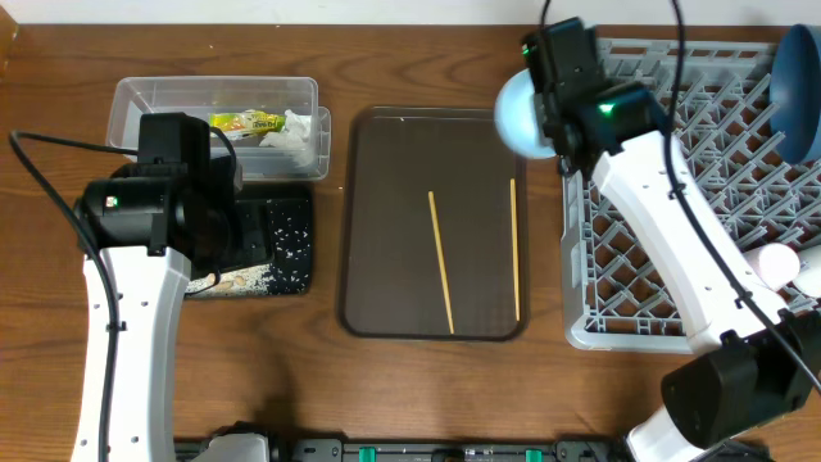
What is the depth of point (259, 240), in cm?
61.3
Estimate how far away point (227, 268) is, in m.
0.619
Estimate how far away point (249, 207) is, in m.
0.619
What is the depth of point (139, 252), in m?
0.427
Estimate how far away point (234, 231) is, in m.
0.596
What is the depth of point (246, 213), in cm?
61.8
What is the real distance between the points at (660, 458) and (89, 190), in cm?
60.4
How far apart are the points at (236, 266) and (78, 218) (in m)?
0.189
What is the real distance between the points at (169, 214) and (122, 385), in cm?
12.4
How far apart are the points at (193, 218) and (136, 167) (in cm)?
8.3
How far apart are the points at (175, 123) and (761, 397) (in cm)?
53.0
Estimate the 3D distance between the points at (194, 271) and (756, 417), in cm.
53.3
